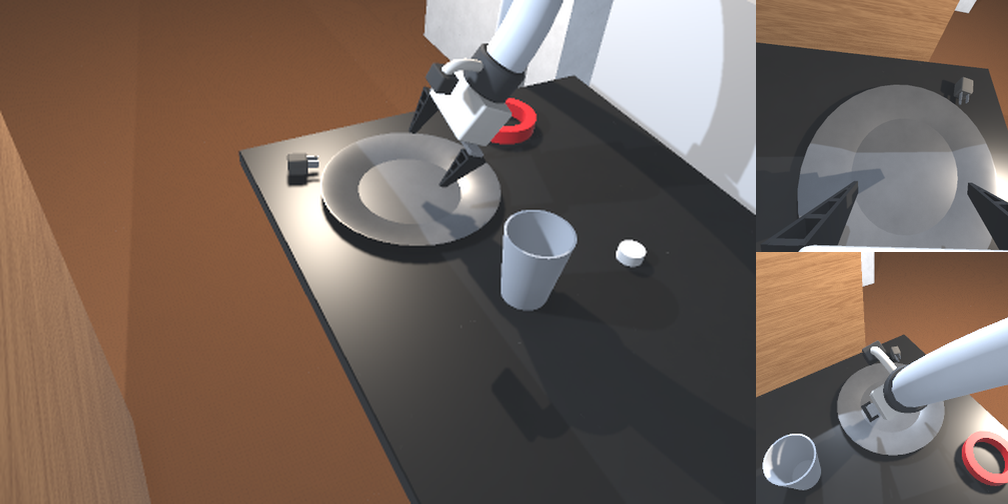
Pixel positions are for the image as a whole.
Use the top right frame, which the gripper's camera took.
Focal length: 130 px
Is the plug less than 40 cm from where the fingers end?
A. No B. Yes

B

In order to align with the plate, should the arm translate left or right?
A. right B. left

B

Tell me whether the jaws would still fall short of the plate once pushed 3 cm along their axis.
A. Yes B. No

A

